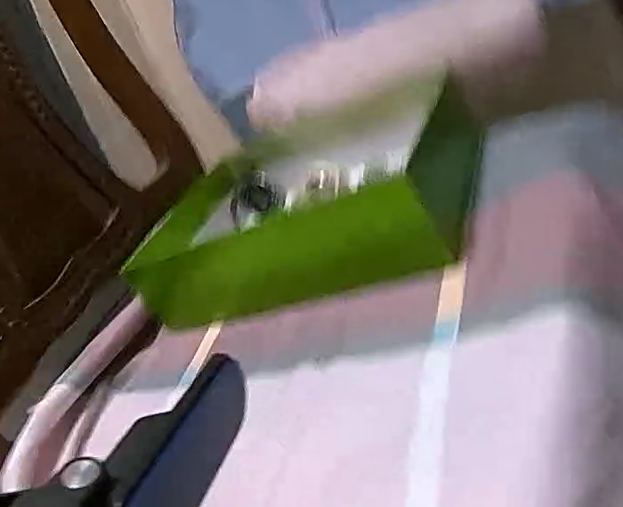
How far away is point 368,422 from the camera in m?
0.271

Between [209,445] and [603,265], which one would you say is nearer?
[209,445]

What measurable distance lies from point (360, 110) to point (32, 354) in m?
0.375

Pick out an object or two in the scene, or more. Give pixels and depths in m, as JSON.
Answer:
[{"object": "green box", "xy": [303, 253], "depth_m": 0.369}, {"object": "cloth-covered table", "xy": [374, 474], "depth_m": 0.241}]

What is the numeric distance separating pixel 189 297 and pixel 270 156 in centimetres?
20.9

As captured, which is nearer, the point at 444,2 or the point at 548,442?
the point at 548,442

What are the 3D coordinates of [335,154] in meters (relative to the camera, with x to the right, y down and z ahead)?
(0.024, -0.099, 0.548)

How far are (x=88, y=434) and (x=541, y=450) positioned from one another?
35.4 centimetres

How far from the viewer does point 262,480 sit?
0.908 feet

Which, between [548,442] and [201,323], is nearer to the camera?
[548,442]

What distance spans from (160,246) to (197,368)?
0.136 meters

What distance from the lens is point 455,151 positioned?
15.46 inches

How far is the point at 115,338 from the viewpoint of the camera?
1.516 ft

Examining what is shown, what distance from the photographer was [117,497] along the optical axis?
2.96 inches

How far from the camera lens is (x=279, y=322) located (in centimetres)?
39.9

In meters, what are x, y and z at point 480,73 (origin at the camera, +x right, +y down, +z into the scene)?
(0.166, -0.182, 0.512)

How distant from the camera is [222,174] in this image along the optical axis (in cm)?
59.3

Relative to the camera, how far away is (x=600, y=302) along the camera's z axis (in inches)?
9.99
